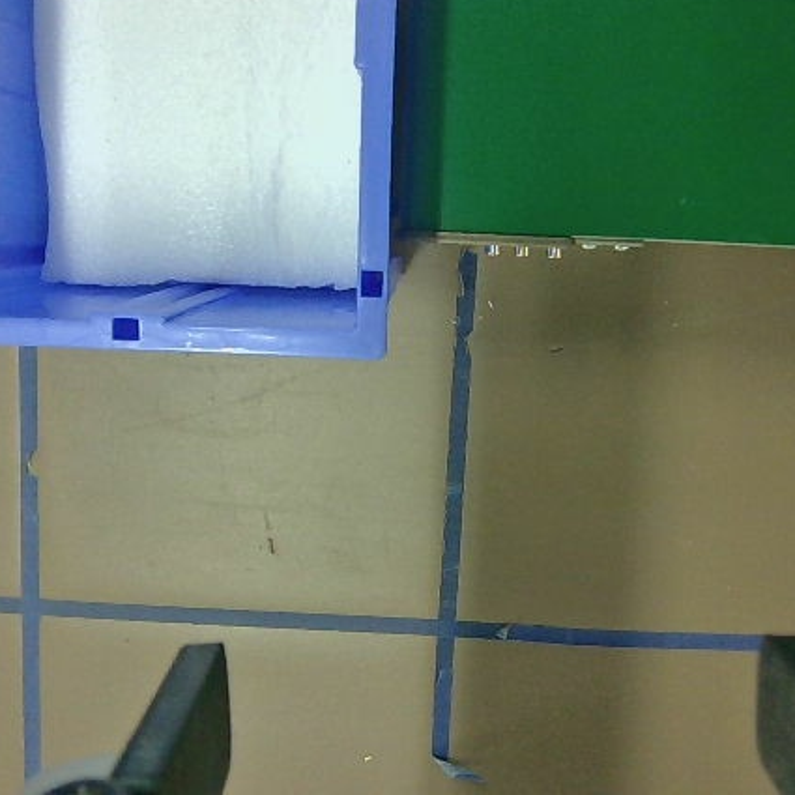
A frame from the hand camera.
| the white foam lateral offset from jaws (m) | 0.12 left |
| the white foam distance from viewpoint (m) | 0.42 |
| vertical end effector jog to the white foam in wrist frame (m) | 0.16 up |
